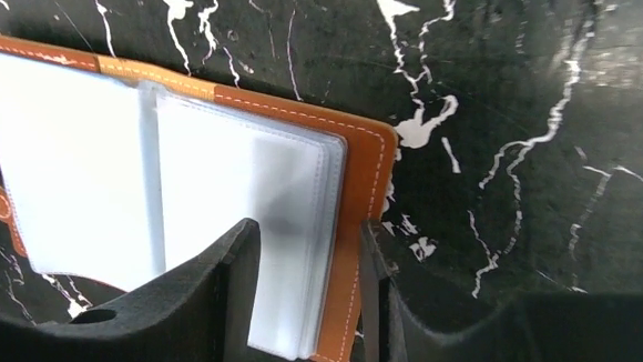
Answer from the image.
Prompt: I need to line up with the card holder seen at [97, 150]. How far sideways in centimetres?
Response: 7.3 cm left

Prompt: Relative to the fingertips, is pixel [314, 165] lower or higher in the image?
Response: higher

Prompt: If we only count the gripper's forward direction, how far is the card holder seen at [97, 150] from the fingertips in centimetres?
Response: 3.0 cm

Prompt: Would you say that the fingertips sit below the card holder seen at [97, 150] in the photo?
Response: yes

